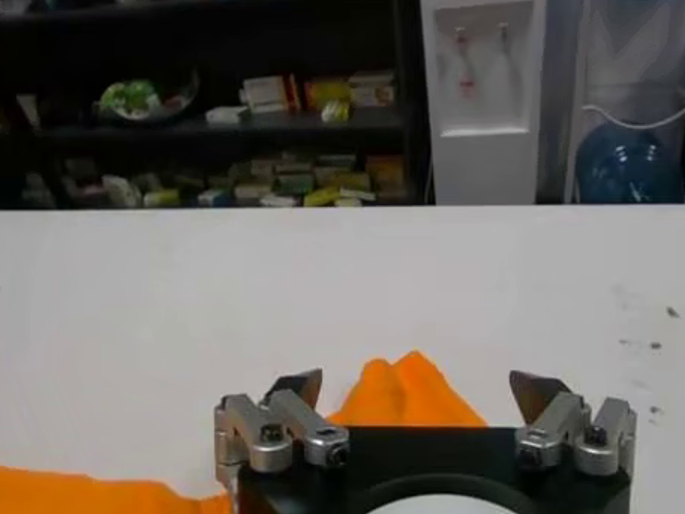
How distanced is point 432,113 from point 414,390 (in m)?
1.20

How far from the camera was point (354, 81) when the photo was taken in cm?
160.7

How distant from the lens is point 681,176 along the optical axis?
128.9 centimetres

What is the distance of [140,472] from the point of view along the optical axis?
0.26 metres

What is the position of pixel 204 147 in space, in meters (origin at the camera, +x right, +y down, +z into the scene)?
(-0.534, -0.429, 1.998)

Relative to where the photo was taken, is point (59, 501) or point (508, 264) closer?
point (59, 501)

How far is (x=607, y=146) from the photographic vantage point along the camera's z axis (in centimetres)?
136.5

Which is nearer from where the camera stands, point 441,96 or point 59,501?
point 59,501

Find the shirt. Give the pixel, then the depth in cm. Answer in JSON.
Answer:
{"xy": [403, 394], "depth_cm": 26.2}

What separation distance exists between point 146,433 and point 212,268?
0.15m

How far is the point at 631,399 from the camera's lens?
235 mm

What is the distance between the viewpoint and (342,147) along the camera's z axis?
184.2 centimetres

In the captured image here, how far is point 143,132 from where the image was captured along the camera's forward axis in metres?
1.73

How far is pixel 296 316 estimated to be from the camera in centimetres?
33.6

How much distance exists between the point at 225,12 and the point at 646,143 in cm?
141.0

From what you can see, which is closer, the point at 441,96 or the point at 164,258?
the point at 164,258

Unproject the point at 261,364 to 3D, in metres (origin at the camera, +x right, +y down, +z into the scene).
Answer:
(-0.049, 0.066, 0.307)

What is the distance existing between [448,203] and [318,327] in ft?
4.03
